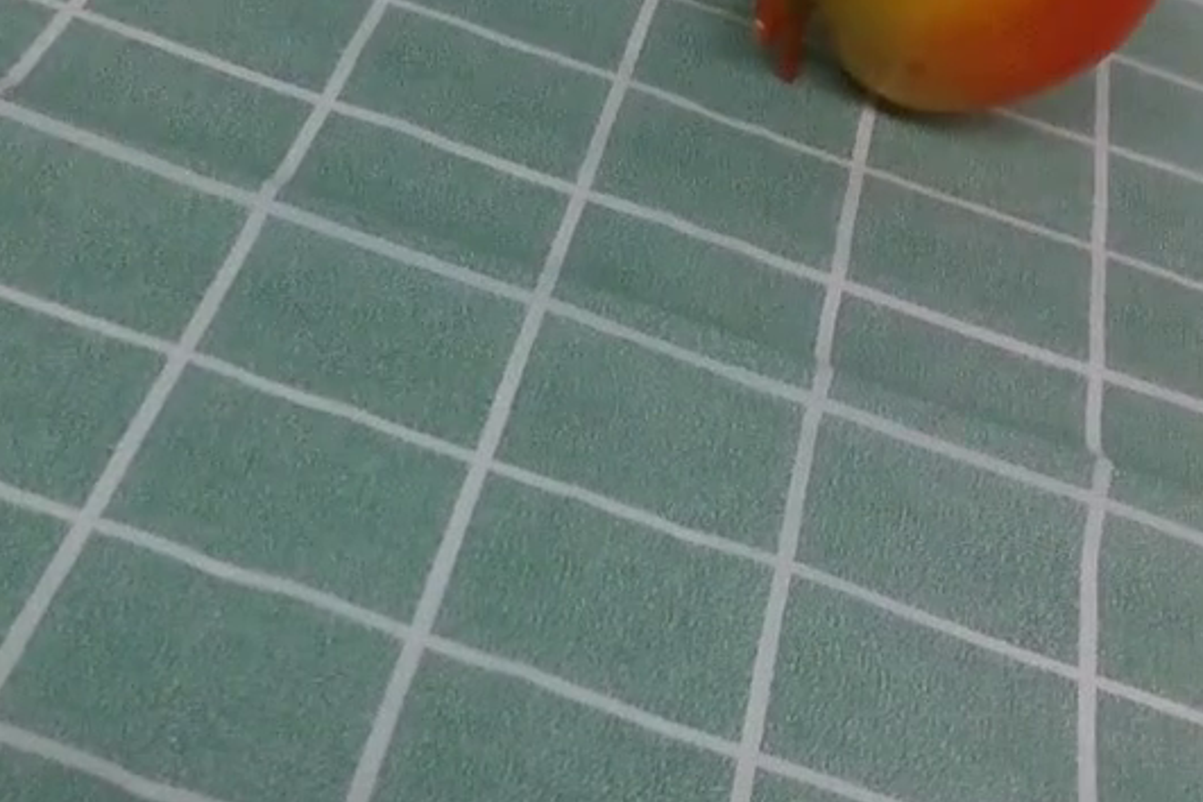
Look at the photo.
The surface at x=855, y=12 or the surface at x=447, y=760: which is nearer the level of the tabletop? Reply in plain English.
The surface at x=447, y=760 is lower.
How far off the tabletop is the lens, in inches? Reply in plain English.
It's 7.9 inches up.
